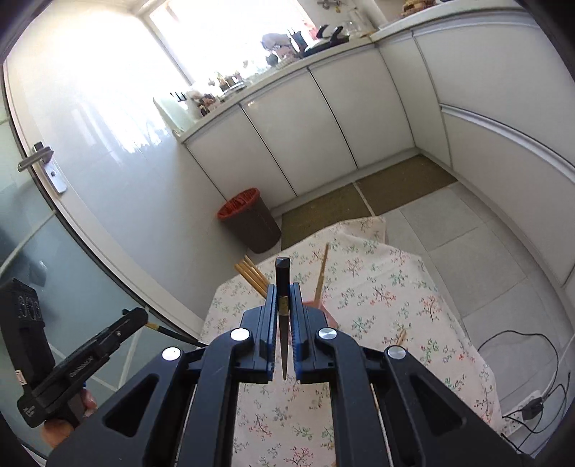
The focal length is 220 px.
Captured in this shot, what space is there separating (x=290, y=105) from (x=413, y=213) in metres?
0.803

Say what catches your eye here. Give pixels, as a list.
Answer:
- power strip (513, 424)
- pink holder (329, 317)

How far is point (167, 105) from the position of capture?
1038mm

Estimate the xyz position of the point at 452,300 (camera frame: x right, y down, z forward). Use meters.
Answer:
(0.521, 0.195, 0.522)

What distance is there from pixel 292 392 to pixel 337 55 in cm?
131.9

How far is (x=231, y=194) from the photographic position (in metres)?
1.336

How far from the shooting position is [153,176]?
83.8cm

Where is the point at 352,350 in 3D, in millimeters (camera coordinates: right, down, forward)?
(25, 41, 70)

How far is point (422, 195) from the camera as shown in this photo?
0.903 m

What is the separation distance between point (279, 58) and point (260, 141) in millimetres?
816

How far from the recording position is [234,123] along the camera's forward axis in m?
1.059

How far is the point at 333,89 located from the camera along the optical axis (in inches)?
36.68

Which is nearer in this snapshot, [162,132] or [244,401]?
[244,401]

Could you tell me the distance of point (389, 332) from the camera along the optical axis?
1.152 feet

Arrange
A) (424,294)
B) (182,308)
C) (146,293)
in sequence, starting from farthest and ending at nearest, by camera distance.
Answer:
(182,308)
(146,293)
(424,294)

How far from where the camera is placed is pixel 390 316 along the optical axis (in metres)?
0.372

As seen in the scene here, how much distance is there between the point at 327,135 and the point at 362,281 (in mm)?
909
